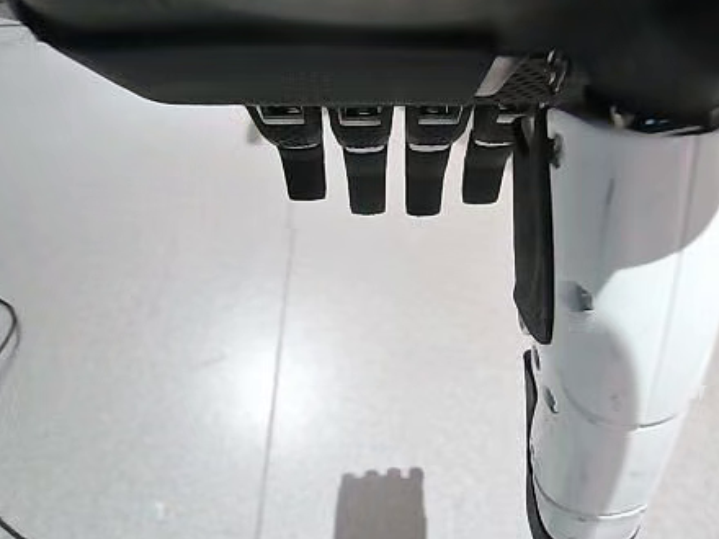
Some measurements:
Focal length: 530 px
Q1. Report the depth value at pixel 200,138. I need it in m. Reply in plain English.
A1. In this image, the depth of pixel 200,138 is roughly 0.893 m.

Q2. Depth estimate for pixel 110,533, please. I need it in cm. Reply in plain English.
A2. In camera coordinates, pixel 110,533 has a depth of 50.8 cm.

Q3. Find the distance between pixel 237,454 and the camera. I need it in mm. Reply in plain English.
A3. The depth of pixel 237,454 is 553 mm.

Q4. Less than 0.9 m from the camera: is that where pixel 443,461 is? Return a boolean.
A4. True

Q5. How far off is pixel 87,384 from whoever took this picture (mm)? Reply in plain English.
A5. Looking through the camera, pixel 87,384 is about 605 mm away.

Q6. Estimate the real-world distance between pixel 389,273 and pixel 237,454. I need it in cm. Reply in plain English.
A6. The distance separating pixel 389,273 and pixel 237,454 is roughly 28.8 cm.

